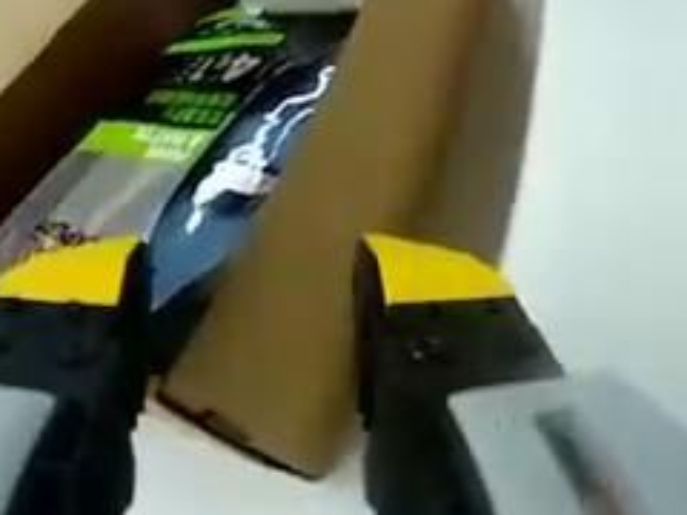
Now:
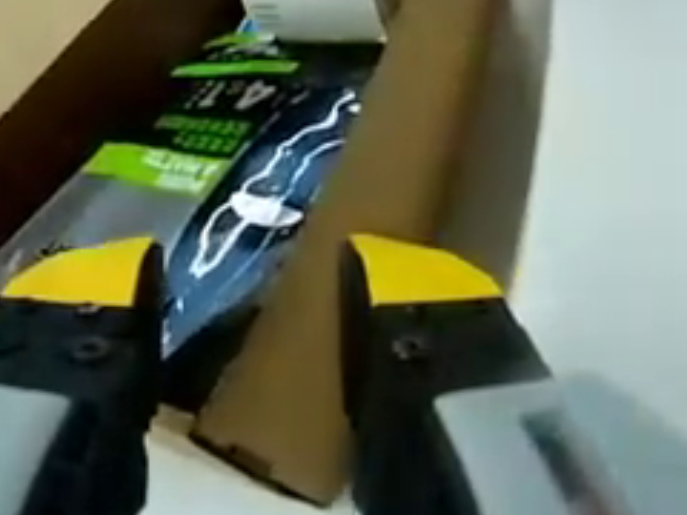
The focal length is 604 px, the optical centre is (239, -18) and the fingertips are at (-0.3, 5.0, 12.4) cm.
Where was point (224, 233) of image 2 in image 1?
[207, 201]
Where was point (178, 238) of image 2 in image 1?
[164, 207]
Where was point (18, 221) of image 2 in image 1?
[14, 201]
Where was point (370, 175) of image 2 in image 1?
[353, 144]
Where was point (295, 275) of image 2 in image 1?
[275, 238]
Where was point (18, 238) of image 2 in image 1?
[13, 218]
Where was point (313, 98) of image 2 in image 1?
[296, 68]
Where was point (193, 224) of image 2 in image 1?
[178, 193]
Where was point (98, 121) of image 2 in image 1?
[93, 99]
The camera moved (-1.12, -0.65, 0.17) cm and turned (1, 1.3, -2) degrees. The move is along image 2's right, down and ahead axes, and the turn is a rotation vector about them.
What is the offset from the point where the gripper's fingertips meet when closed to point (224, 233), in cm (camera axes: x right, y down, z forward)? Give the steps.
Match in image 1: (207, 201)
Lens distortion: large, but it has little effect on this depth
Corrected for the turn = (207, 201) rotated by (-1, -1.3, 2) degrees = (185, 212)
Disparity in x = 185 - 224 = -39 px
Pixels from centre = 185 - 239 = -54 px
Depth = (focal length * move right - pixels from centre * move ahead) / disparity = (604 * (-1.12) - (-54) * 0.17) / (-39) = (-676.48 - (-9.18)) / (-39) = -667.3 / (-39) = 17.1 cm
Right of the camera: about -0.4 cm
Down from the camera: about 7.6 cm
Offset = (right, down, depth) - fingertips = (-0.4, 7.6, 17.1) - (-0.3, 5.0, 12.4) = (-0.1, 2.6, 4.7) cm
Between the fingers? no
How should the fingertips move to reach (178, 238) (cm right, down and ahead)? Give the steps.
Match in image 1: (164, 207)
Lens distortion: large, but it has little effect on this depth
Corrected for the turn = (164, 207) rotated by (-1, -1.3, 2) degrees = (141, 217)
Disparity in x = 141 - 178 = -37 px
Pixels from centre = 141 - 239 = -98 px
Depth = (focal length * move right - pixels from centre * move ahead) / disparity = (604 * (-1.12) - (-98) * 0.17) / (-37) = (-676.48 - (-16.66)) / (-37) = -659.82 / (-37) = 17.8 cm
Right of the camera: about -1.9 cm
Down from the camera: about 8.1 cm
Offset = (right, down, depth) - fingertips = (-1.9, 8.1, 17.8) - (-0.3, 5.0, 12.4) = (-1.6, 3.1, 5.4) cm
Between the fingers? no
